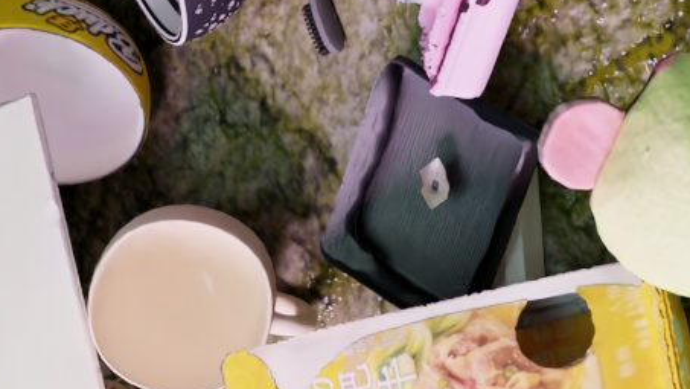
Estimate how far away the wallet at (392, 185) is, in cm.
68.0
